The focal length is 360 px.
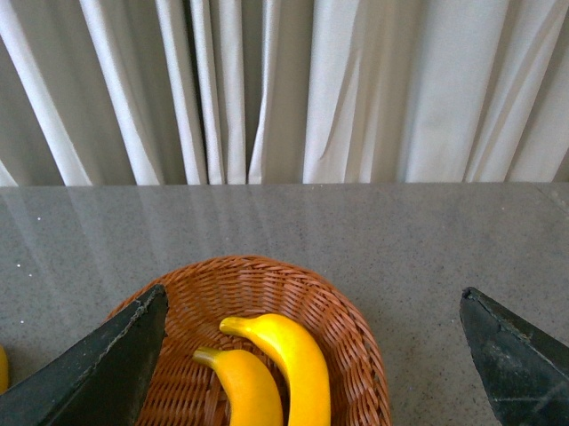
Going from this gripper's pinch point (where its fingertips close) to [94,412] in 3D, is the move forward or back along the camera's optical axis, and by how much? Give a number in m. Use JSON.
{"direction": "back", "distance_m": 0.033}

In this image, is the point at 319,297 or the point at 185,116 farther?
the point at 185,116

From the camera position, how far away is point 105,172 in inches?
26.95

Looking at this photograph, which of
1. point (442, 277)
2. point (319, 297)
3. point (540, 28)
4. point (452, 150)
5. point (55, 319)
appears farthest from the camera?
point (452, 150)

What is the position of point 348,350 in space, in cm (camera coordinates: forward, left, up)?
(29.3, -5.3, -11.0)

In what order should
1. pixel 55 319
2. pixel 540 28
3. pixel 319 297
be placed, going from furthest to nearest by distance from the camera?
pixel 540 28
pixel 55 319
pixel 319 297

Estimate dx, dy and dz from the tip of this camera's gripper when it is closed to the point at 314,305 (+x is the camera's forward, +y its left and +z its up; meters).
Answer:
(0.243, -0.021, -0.063)

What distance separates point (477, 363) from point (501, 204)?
581 mm

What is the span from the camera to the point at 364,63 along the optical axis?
0.509 meters

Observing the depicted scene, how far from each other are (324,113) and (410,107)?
0.151 m

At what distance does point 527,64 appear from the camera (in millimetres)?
501

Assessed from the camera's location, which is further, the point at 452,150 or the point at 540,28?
the point at 452,150

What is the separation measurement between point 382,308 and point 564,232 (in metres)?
0.331

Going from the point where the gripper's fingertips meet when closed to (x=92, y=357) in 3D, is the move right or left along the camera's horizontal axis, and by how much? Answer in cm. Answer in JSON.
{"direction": "left", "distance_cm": 4.6}

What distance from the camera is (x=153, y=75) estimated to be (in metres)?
0.580

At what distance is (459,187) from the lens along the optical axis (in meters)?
0.633

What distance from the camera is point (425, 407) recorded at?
30.6cm

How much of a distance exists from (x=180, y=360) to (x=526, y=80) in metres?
0.599

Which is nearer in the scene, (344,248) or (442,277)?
(442,277)

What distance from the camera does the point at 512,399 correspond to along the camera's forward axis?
8.0cm

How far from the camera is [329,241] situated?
50.7 centimetres

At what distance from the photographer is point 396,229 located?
529mm

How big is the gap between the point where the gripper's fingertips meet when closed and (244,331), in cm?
24.7

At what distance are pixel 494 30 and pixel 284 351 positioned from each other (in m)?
0.495

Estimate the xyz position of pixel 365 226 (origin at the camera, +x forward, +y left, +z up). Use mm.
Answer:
(535, -123, -14)

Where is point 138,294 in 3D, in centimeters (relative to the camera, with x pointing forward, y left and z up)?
(33.6, 14.0, -7.4)

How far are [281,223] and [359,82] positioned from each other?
0.791 feet
